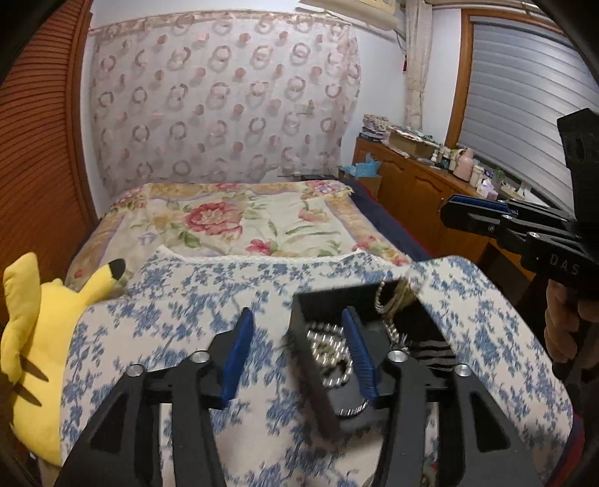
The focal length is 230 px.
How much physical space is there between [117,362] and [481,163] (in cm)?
211.5

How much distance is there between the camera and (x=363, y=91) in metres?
1.695

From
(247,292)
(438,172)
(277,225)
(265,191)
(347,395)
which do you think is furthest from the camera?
(438,172)

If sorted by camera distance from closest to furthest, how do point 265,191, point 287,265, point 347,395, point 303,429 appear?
point 303,429
point 347,395
point 287,265
point 265,191

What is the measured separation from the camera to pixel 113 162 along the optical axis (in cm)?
132.8

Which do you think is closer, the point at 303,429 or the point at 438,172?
the point at 303,429

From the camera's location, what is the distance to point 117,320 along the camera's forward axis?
20.4cm

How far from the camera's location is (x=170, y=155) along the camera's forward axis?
1528 millimetres

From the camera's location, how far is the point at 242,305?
10.11 inches

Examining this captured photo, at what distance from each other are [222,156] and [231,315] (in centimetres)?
180.2

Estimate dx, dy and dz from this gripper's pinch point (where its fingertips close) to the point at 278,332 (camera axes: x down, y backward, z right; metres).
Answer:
(0.047, -0.105, -0.022)

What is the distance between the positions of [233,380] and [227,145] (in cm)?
193.7

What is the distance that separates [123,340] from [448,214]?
1.072 feet

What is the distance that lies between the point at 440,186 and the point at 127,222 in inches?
69.21

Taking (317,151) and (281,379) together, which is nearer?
(281,379)

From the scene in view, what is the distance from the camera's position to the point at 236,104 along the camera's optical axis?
1483mm

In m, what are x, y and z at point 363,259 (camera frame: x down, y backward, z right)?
(0.014, -0.673, 0.192)

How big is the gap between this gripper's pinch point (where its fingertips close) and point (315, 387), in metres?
0.076

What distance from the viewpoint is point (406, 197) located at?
1.569m

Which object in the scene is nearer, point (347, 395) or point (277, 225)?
point (347, 395)

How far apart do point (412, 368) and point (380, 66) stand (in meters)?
2.471

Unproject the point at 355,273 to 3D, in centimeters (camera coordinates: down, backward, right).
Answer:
(5.2, -64.0, 16.1)

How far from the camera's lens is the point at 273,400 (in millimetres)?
175

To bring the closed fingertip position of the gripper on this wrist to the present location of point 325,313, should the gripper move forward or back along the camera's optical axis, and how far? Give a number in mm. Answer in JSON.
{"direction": "forward", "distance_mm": 98}

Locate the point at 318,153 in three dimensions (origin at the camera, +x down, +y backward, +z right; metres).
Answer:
(-0.920, -1.949, 0.177)

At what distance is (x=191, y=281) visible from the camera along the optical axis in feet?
1.786

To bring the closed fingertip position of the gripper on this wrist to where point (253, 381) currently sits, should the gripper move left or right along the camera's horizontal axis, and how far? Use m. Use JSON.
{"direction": "left", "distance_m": 0.042}
